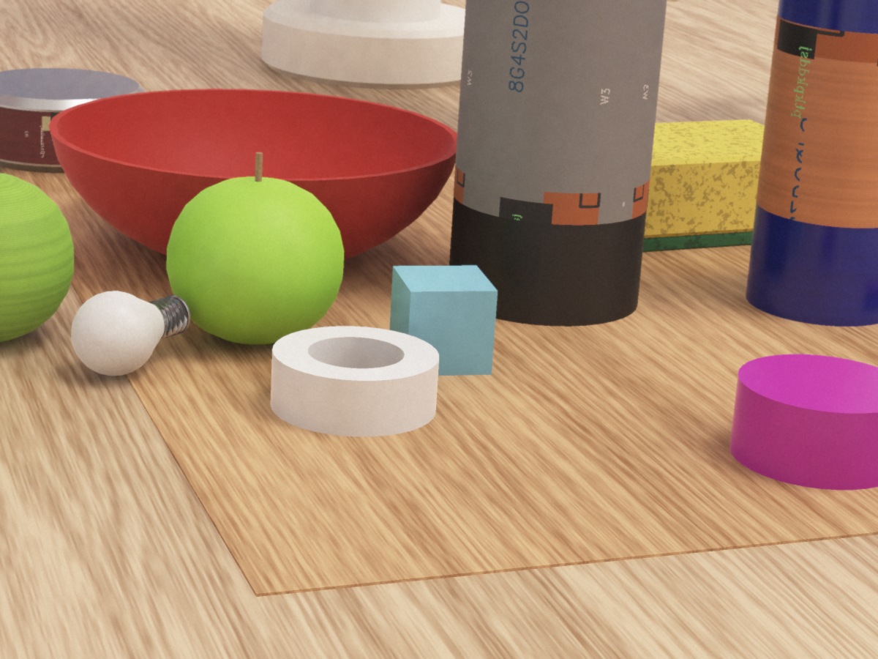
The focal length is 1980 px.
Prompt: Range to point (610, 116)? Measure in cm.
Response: 73.2 centimetres.

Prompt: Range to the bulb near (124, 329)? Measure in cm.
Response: 65.6 centimetres.

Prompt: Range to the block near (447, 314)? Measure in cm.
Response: 68.5 centimetres.

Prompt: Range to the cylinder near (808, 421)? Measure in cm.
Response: 60.8 centimetres.

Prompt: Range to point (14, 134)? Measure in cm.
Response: 92.3 centimetres.

